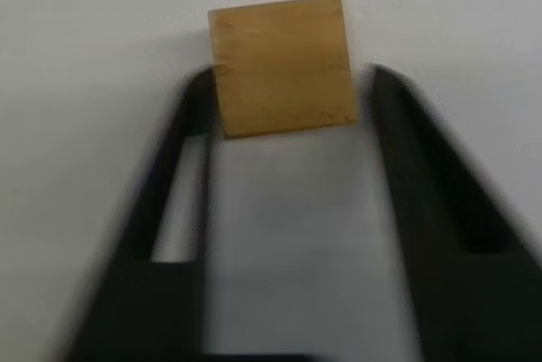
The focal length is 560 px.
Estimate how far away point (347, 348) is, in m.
0.14
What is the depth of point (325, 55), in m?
0.12
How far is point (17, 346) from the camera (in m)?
0.15
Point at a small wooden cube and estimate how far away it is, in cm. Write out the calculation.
Position in the image: (280, 46)
Edges: (215, 75), (348, 58)
Size in pixels = √((348 − 215)² + (75 − 58)²) = 134 px
Actual size ≈ 2.8 cm
Depth = focal length × actual size / size in pixels = 560 × 2.8 / 134 = 11.7 cm
